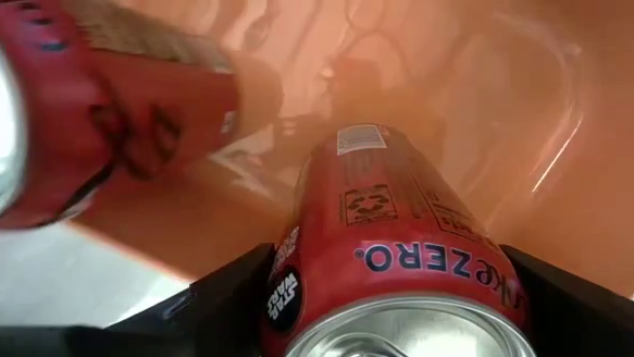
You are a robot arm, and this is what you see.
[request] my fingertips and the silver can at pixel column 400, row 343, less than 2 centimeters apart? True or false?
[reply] false
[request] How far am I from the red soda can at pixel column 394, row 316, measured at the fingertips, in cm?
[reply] approximately 4.4 centimeters
